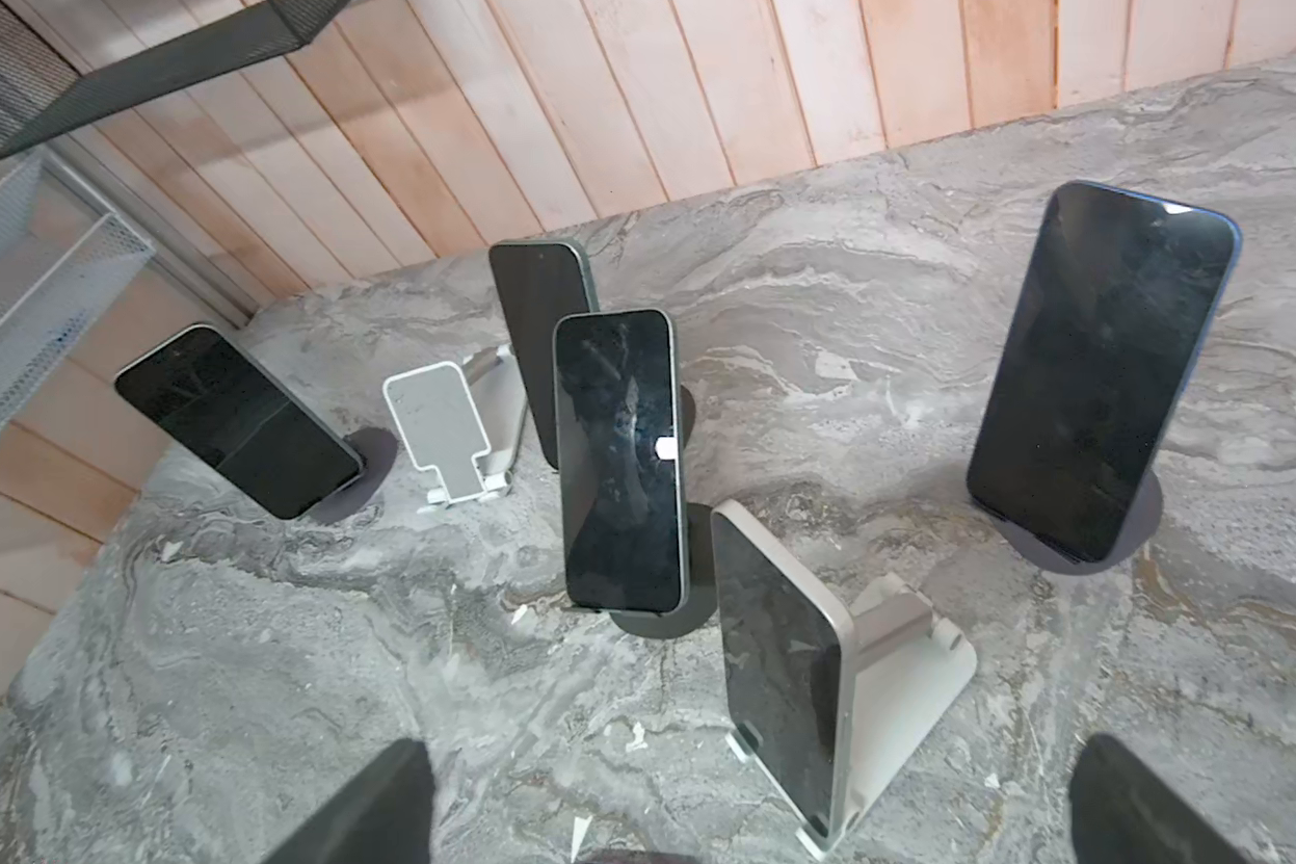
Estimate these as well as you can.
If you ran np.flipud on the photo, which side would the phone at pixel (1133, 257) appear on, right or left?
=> right
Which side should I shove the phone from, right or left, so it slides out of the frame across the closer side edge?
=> left
